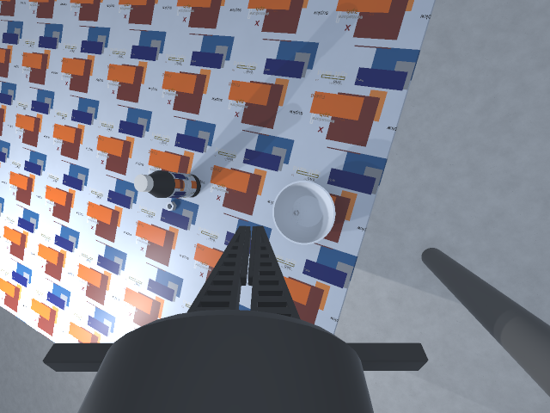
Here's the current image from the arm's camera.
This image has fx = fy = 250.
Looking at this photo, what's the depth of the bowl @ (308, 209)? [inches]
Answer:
approx. 18.0 in
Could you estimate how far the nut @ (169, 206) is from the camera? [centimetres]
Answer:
approx. 56.3 cm
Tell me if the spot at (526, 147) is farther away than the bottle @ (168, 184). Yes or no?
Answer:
yes
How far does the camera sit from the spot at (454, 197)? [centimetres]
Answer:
approx. 107.9 cm
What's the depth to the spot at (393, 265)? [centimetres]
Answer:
approx. 117.0 cm
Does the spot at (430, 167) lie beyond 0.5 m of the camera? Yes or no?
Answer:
yes
